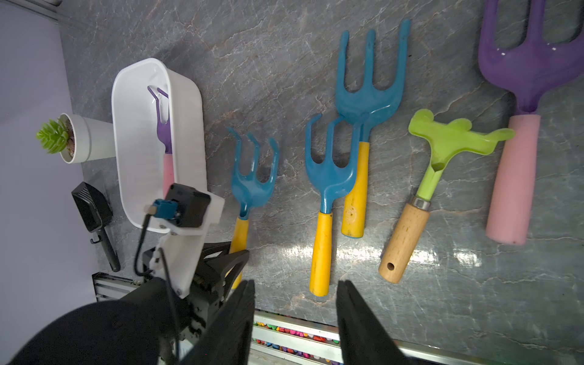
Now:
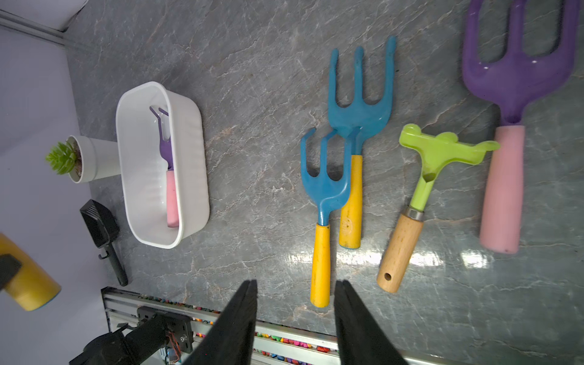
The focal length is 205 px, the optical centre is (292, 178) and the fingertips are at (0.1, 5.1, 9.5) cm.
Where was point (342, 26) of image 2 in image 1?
[354, 8]
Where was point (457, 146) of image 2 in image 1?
[468, 135]
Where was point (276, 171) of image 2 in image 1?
[278, 157]
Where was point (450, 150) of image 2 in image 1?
[461, 139]
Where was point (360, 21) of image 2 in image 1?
[373, 2]
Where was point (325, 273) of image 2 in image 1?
[326, 262]
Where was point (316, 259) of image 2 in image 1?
[317, 248]
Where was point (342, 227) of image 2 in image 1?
[345, 215]
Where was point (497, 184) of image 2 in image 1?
[508, 174]
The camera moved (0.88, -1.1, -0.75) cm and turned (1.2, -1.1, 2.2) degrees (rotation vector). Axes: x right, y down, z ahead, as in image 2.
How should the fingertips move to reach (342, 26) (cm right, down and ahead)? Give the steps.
Match in image 1: (354, 8)
Lens distortion: small
With the camera's turn undone = (354, 8) rotated by (-1.2, 1.1, -2.2) degrees = (351, 12)
Shift in y = 12 - 26 = -14 px
Pixels from centre = 12 - 178 = -166 px
Depth = (focal length * move down - pixels from centre * move ahead) / shift = (205 * (-1.1) - (-166) * (-0.75)) / (-14) = (-225.5 - 124.5) / (-14) = -350 / (-14) = 25.0 cm
Right of the camera ~ 6.0 cm
Down from the camera ~ -17.2 cm
Offset = (right, down, depth) - fingertips = (6.0, -17.2, 25.0) - (0.1, 5.1, 9.5) = (5.9, -22.3, 15.5) cm
Between the fingers? no
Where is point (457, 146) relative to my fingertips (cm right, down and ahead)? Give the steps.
Match in image 1: (468, 135)
Lens distortion: small, but non-square pixels can throw off triangulation
Depth ~ 19.4 cm
Right of the camera ~ 15.5 cm
Down from the camera ~ -2.8 cm
Offset = (right, down, depth) - fingertips = (15.5, -2.8, 19.4) - (0.1, 5.1, 9.5) = (15.4, -7.9, 9.9) cm
Between the fingers? no
